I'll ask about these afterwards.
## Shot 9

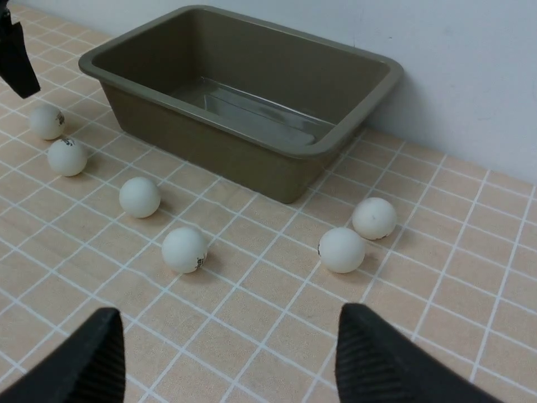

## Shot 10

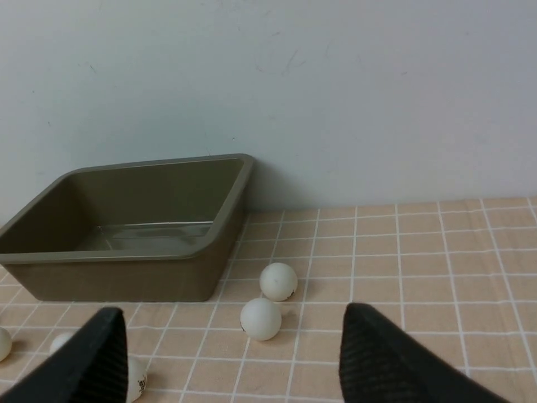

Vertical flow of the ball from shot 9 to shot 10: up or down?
Down.

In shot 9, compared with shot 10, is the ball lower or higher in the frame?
Higher.

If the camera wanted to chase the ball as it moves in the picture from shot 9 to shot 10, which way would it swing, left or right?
Left.

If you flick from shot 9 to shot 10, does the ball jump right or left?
Left.

